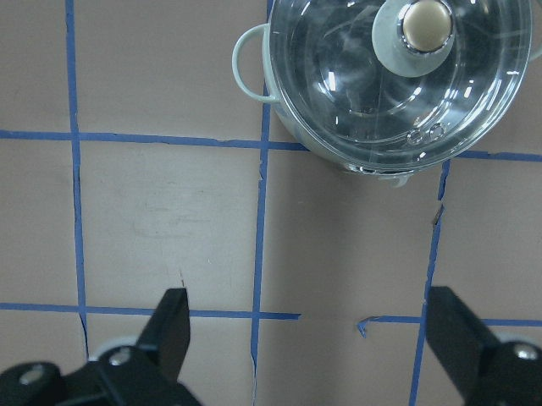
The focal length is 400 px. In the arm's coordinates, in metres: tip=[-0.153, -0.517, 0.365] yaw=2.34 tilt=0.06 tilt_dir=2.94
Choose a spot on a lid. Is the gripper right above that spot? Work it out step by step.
Lid: at (381, 101)
Spot straight below the gripper: (278, 184)
Offset right in the picture ≈ 0.118 m
Offset up in the picture ≈ 0.099 m
Picture right, in the arm's axes = (cos(yaw), sin(yaw)) = (cos(2.34), sin(2.34)) = (-0.696, 0.718)
Picture up, in the arm's axes = (-sin(yaw), cos(yaw)) = (-0.718, -0.696)
Move = offset right × picture right + offset up × picture up = 0.118 × (-0.696, 0.718) + 0.099 × (-0.718, -0.696) = (-0.153, 0.016) m
Target = tip + move = (-0.153, -0.517) + (-0.153, 0.016) = (-0.306, -0.501) m
Distance to move = √((-0.153)² + 0.016²) = 0.154 m
Lined up (within 0.02 m)? 0.154 ≥ 0.02, so no
